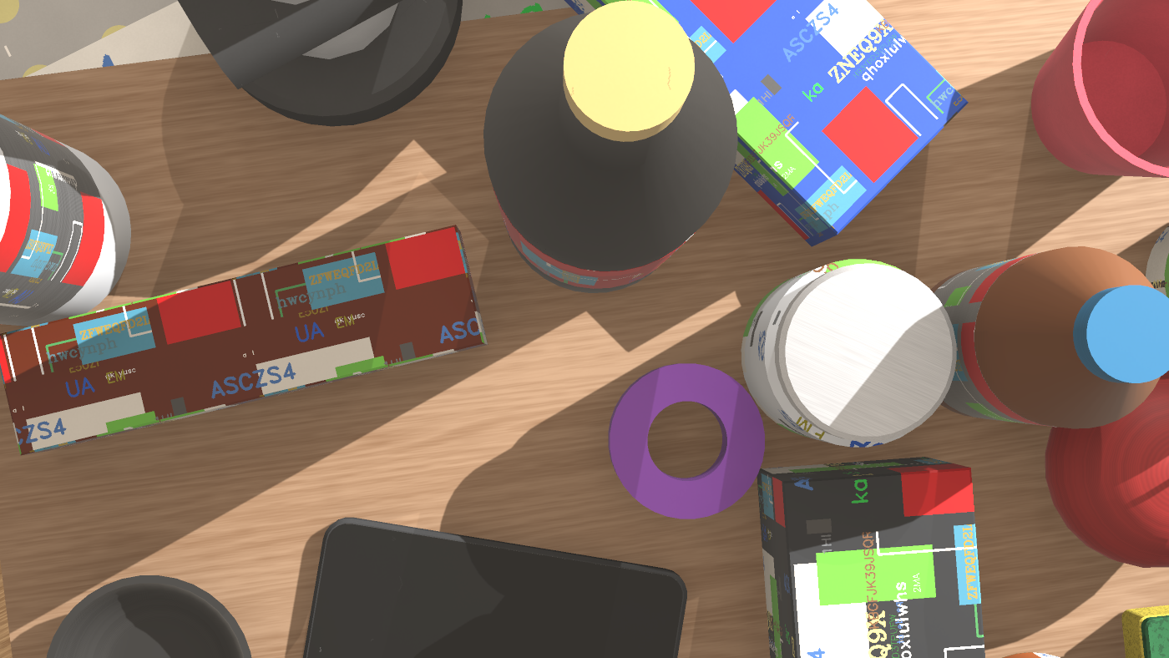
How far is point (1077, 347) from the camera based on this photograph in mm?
509

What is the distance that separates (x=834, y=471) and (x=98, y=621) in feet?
0.98

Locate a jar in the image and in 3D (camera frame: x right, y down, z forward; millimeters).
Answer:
[849, 353], at (93, 9, 576)

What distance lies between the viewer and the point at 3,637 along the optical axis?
1.54 m

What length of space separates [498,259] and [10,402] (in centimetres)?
19.9

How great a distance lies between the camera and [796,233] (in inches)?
26.62

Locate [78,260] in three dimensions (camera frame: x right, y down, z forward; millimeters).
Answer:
(-187, -25, 607)

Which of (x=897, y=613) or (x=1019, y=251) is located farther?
(x=1019, y=251)

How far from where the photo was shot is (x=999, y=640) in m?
0.67

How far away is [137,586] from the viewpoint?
2.124 ft

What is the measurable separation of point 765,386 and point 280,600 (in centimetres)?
21.9

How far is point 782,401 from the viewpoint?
59.4 centimetres

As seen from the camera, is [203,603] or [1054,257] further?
[203,603]

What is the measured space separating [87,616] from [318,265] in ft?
0.55

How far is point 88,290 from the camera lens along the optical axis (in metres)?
0.64

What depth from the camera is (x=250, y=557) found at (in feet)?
2.19

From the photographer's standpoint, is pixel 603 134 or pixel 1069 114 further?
pixel 1069 114

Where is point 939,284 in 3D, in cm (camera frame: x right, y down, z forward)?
(14.5, -1.8, 66.9)
